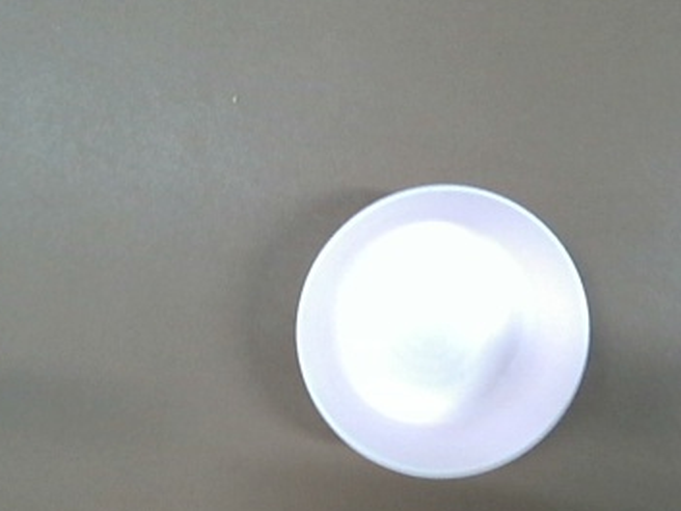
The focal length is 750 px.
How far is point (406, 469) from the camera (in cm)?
32.0
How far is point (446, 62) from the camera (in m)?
0.339
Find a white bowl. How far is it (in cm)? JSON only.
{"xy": [442, 322], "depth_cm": 34.1}
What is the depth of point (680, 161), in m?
0.348
